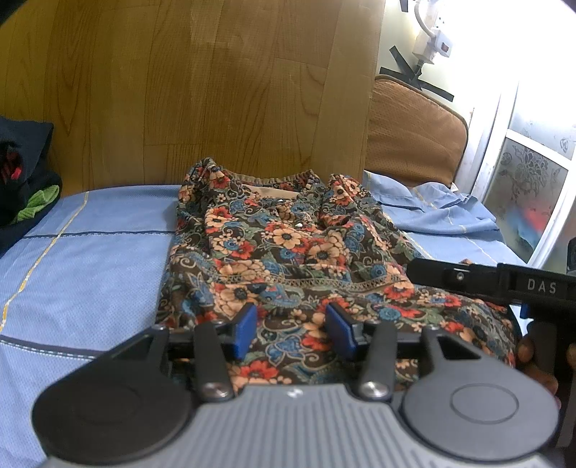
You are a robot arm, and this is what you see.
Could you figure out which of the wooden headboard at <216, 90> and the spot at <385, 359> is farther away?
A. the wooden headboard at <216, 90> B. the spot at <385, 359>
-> A
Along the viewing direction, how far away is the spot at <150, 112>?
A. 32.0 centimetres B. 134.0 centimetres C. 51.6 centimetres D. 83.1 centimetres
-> A
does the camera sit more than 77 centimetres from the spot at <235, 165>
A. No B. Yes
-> A
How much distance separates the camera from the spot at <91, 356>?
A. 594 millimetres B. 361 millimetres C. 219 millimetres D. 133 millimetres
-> D
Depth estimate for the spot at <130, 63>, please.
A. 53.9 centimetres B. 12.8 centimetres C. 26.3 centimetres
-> C
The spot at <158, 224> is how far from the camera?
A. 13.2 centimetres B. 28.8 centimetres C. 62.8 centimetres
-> B
